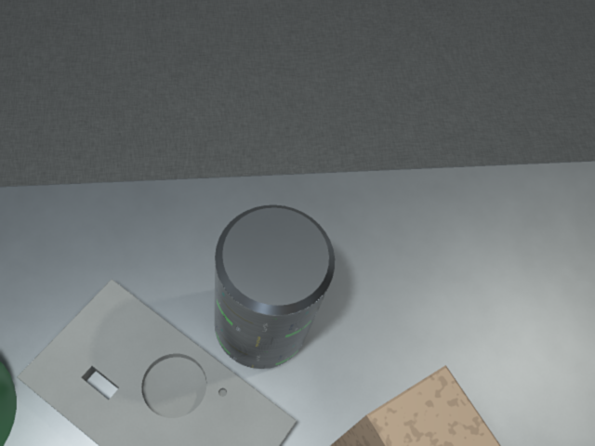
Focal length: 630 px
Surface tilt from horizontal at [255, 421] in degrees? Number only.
0
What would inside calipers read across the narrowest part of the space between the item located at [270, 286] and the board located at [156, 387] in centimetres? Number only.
0.9
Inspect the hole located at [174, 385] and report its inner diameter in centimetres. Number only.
4.2
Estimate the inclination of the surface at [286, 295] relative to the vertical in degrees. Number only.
90
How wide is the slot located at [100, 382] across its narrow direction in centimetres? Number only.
1.0
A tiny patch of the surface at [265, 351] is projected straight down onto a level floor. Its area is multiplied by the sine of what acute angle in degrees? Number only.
0
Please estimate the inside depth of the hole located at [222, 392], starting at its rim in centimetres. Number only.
0.5
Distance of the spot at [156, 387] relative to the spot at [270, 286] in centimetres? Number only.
13.6
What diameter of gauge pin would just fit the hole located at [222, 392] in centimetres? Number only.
0.5
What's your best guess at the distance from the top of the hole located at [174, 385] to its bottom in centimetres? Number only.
0.9
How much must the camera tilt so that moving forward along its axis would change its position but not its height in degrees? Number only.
62
